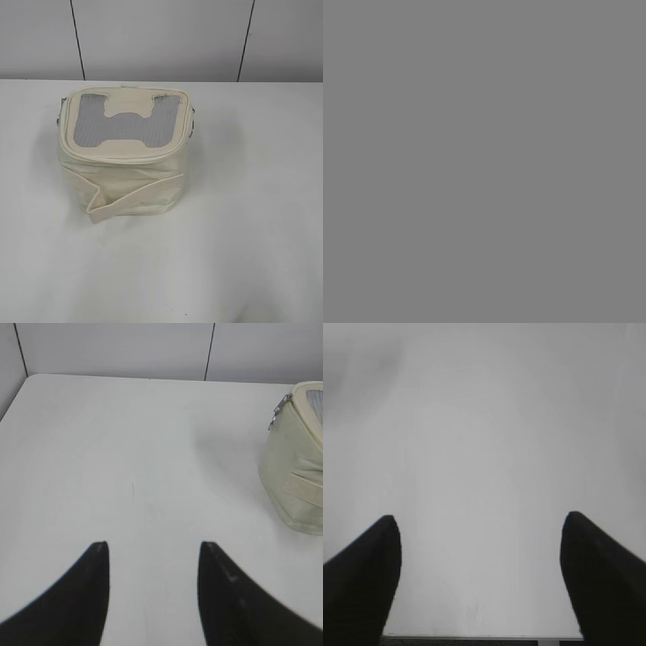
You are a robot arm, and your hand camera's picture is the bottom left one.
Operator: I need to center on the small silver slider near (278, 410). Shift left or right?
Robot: right
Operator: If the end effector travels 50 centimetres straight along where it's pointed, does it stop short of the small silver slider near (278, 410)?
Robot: No
